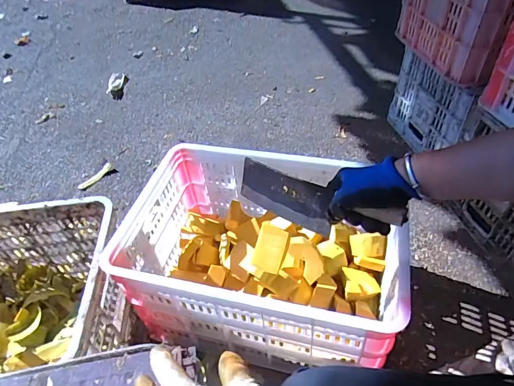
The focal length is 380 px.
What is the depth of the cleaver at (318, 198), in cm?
59.3
